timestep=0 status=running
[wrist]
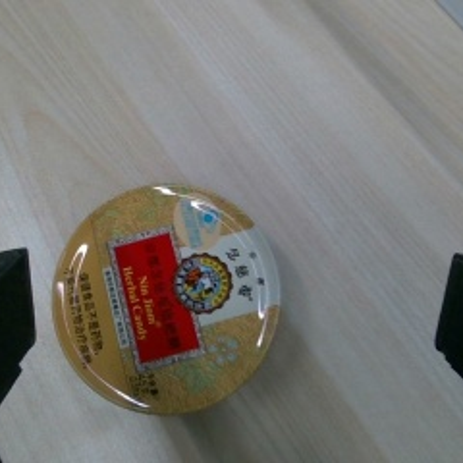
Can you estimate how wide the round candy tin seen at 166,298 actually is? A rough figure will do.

7 cm

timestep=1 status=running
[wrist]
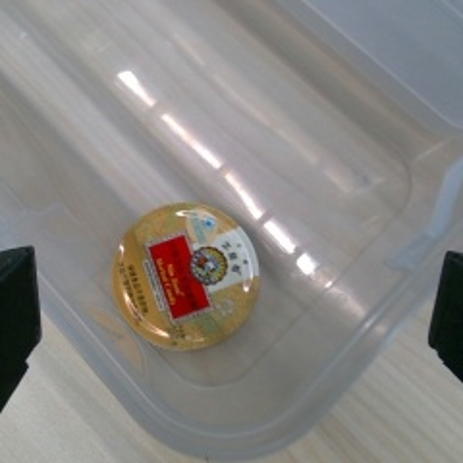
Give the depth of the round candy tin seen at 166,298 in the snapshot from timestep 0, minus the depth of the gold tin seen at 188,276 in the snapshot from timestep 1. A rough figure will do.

-7 cm

